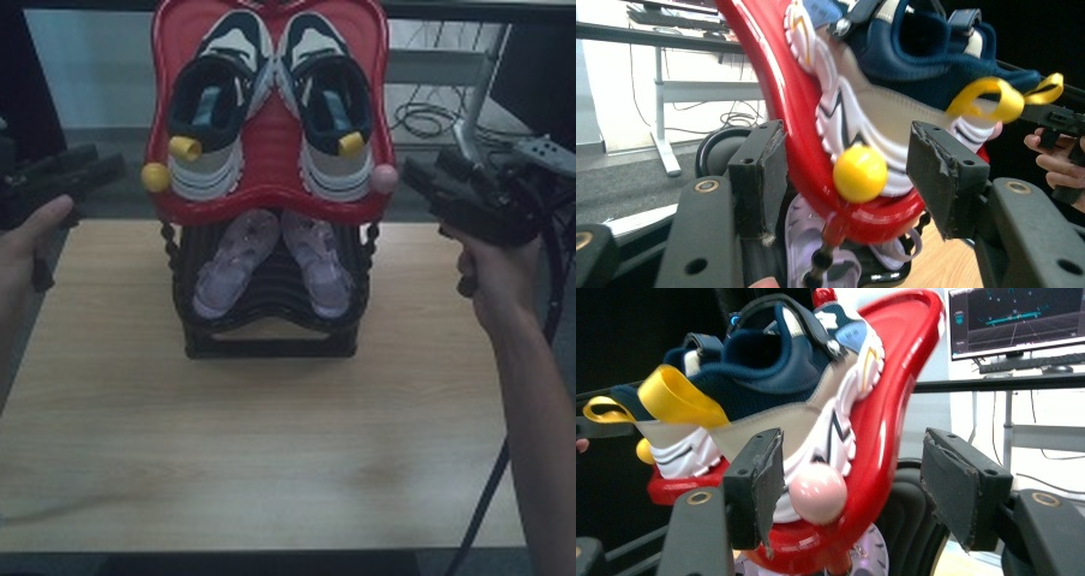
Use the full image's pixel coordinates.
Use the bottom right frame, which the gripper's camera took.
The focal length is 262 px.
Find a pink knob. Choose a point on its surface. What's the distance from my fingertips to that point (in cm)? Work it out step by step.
Where the fingertips would meet: pixel (850, 446), depth ≈ 11.2 cm
Pink knob: pixel (818, 494), depth ≈ 12.8 cm
Ahead = object depth - fingertip depth = 12.8 - 11.2 = 1.6 cm
Right of the fingertips ≈ -1.5 cm
Down from the fingertips ≈ 2.4 cm
Distance = √(ahead² + right² + down²) = √(1.6² + (-1.5)² + 2.4²) = 3.3 cm
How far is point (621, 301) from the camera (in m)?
0.969
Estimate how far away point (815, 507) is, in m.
0.129
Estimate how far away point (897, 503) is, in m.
0.352
